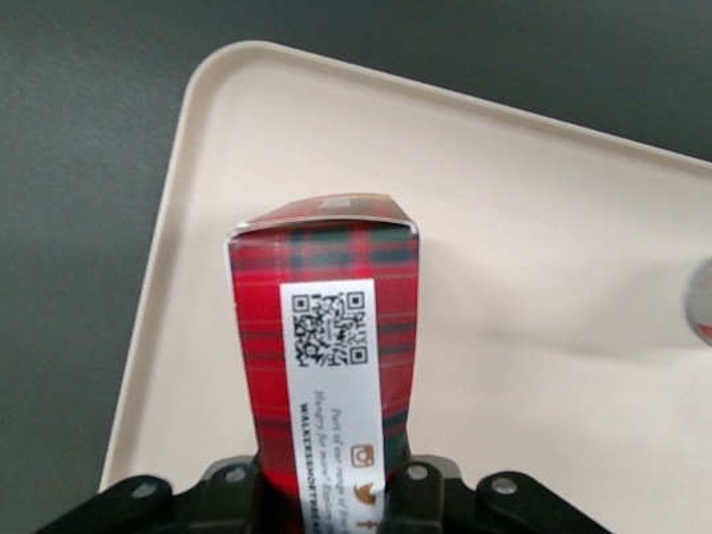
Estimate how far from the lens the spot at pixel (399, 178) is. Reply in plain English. Approximately 27 cm.
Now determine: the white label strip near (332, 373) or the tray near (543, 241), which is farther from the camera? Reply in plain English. My answer is the tray.
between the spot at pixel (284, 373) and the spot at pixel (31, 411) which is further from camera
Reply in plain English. The spot at pixel (31, 411) lies farther out.
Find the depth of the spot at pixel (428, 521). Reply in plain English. Estimated at 9 cm.
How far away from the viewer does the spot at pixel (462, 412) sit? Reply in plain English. Around 28 cm.
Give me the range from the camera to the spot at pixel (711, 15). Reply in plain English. Its depth is about 28 cm.
